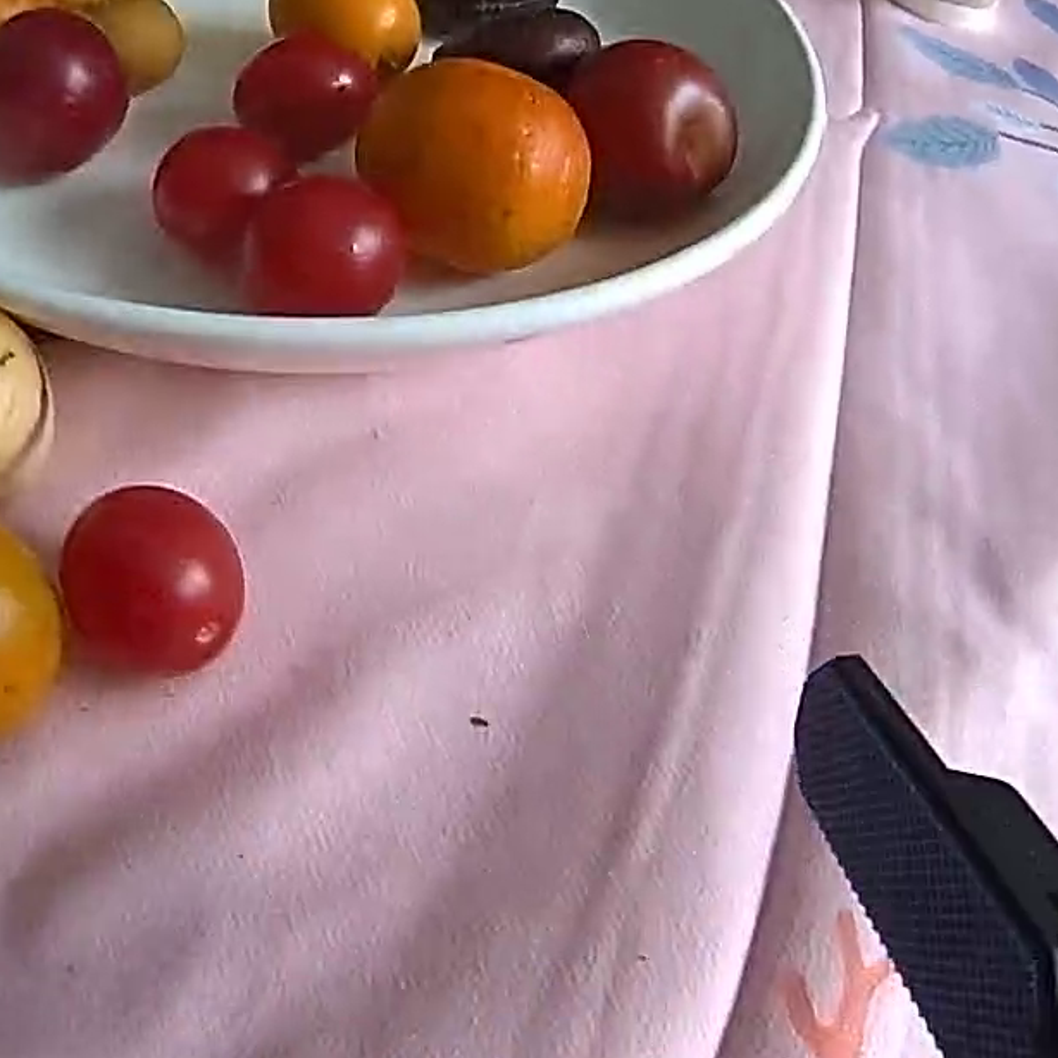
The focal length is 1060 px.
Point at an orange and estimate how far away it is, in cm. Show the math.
Location: (476, 149)
Edges: (411, 70), (547, 252)
Size in pixels = sqrt((547 - 411)^2 + (252 - 70)^2) = 227 px
True size ≈ 4.5 cm
Depth = focal length * true size / size in pixels = 1060 * 4.5 / 227 = 21.0 cm
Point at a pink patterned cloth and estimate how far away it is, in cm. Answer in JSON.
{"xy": [400, 1020], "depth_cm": 12.7}
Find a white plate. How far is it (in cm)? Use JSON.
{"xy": [74, 250], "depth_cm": 22.1}
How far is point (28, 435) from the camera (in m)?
0.171
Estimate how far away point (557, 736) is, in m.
0.159
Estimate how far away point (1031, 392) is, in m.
0.208
